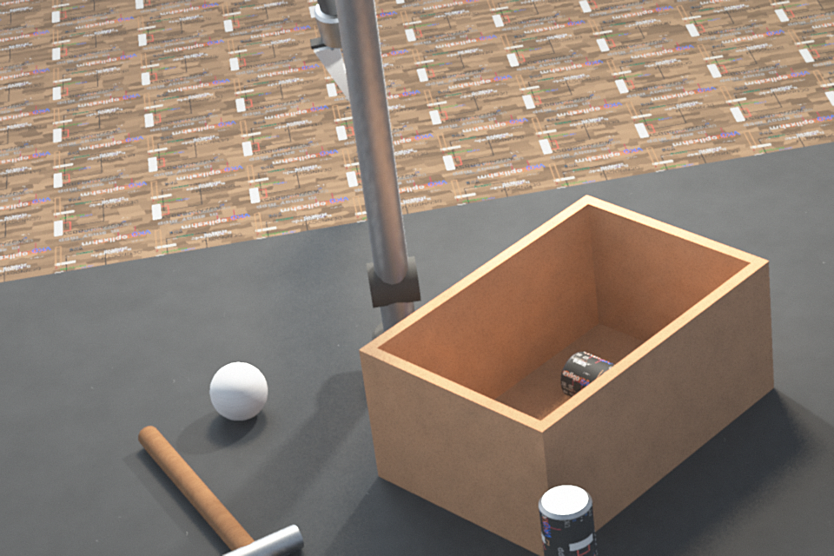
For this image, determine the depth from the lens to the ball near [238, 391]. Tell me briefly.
Approximately 8.9 feet.
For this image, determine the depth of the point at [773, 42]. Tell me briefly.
Approximately 16.9 feet.
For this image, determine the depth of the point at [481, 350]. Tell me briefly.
Approximately 8.8 feet.
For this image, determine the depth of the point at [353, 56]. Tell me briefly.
Approximately 8.3 feet.
